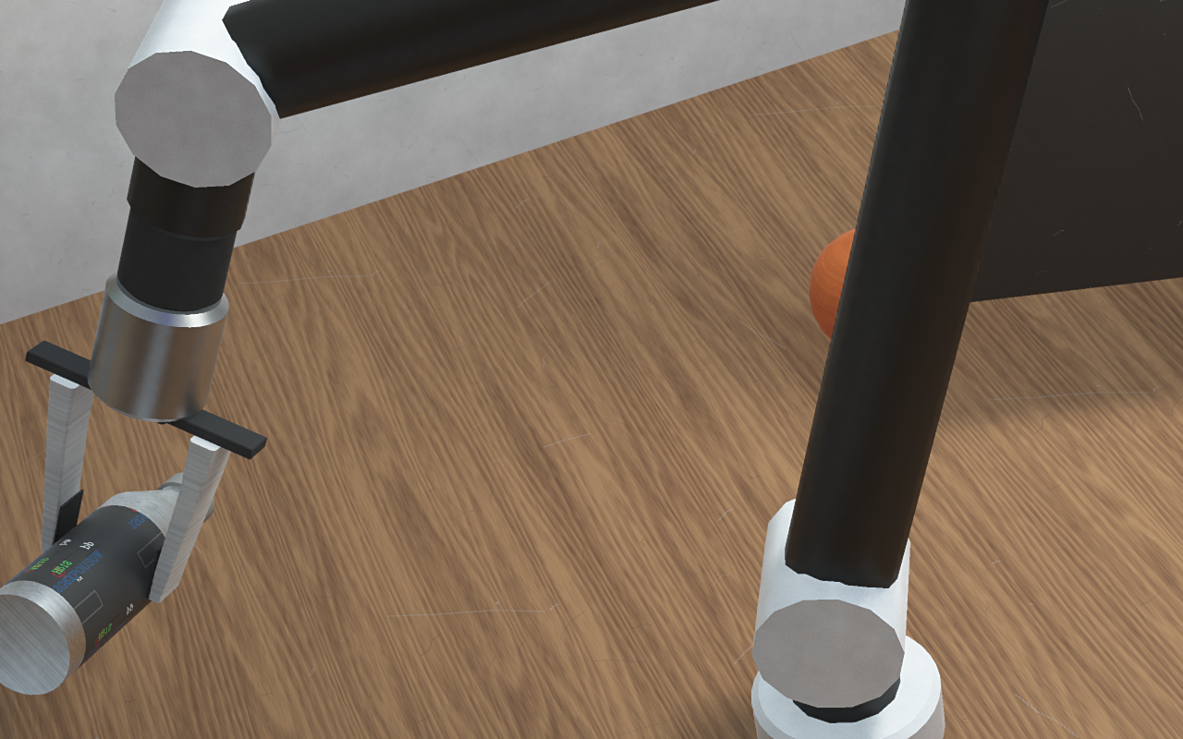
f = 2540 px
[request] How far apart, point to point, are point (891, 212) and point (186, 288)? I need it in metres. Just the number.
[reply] 0.3
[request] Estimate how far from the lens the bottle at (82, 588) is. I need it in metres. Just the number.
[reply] 1.2
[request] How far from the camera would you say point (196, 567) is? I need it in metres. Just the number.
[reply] 1.5
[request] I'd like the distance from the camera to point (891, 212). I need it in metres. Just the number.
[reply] 1.1
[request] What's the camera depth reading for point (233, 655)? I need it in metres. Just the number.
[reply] 1.4
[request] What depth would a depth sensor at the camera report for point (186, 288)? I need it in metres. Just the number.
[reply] 1.2
